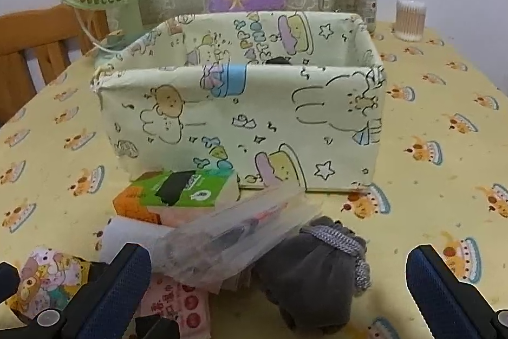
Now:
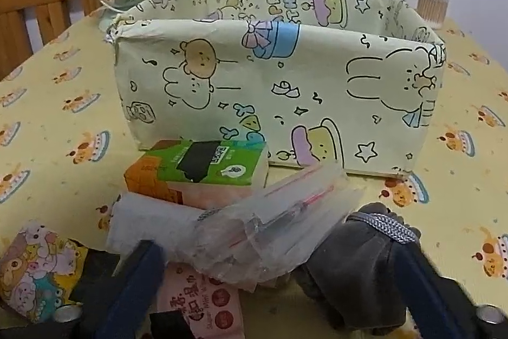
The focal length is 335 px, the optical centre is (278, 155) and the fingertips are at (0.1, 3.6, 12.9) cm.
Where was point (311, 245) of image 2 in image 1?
[254, 254]
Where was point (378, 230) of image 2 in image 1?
[322, 240]
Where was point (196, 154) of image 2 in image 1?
[172, 183]
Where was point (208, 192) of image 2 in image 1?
[180, 214]
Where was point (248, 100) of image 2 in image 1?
[213, 133]
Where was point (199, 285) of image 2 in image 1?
[175, 292]
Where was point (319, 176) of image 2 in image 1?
[272, 196]
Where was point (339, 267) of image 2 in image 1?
[286, 274]
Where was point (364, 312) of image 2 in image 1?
[311, 313]
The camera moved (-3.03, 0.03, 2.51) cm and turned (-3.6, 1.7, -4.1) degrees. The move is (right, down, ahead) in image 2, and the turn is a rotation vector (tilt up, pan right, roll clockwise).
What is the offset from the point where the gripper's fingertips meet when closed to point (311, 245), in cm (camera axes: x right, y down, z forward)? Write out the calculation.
Same point in image 1: (254, 254)
Lens distortion: small
Without the rotation = (254, 254) rotated by (3.6, -1.7, 4.1) degrees = (238, 229)
Parallax in x = 238 − 311 = -73 px
Pixels from centre = 238 − 278 = -40 px
Depth = (focal length × move right − pixels from centre × move ahead) / parallax = (335 × (-3.03) − (-40) × 2.51) / (-73) = (-1015.05 − (-100.4)) / (-73) = -914.65 / (-73) = 12.5 cm
Right of the camera = (x − centre x) × depth / focal length = (311 − 278) × 12.5 / 335 = 1.2 cm
Down from the camera = (y − centre y) × depth / focal length = (245 − 155) × 12.5 / 335 = 3.4 cm
Offset = (right, down, depth) − fingertips = (1.2, 3.4, 12.5) − (0.1, 3.6, 12.9) = (1.1, -0.2, -0.4) cm
Would closing now pinch that exact spot? yes
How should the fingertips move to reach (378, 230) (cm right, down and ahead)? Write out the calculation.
Same point in image 1: (322, 240)
Lens distortion: small
Without the rotation = (322, 240) rotated by (3.6, -1.7, 4.1) degrees = (306, 220)
Parallax in x = 306 − 378 = -72 px
Pixels from centre = 306 − 278 = 28 px
Depth = (focal length × move right − pixels from centre × move ahead) / parallax = (335 × (-3.03) − 28 × 2.51) / (-72) = (-1015.05 − 70.28) / (-72) = -1085.33 / (-72) = 15.1 cm
Right of the camera ≈ 4.8 cm
Down from the camera ≈ 3.6 cm
Offset = (right, down, depth) − fingertips = (4.8, 3.6, 15.1) − (0.1, 3.6, 12.9) = (4.7, 0.0, 2.2) cm
Would closing now pinch that exact spot? no
